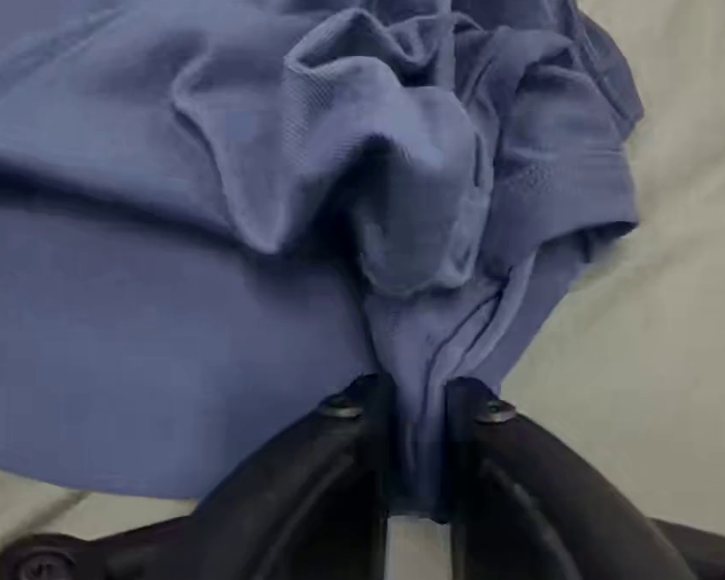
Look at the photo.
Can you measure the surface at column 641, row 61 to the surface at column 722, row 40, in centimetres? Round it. Approx. 4 centimetres
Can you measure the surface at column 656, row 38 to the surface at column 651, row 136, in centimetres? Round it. Approx. 4 centimetres
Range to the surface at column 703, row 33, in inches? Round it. Approx. 5 inches
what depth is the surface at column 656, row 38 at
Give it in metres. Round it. Approx. 0.14 metres
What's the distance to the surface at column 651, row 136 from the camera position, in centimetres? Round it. Approx. 13 centimetres
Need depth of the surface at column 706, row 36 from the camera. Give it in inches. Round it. Approx. 5 inches
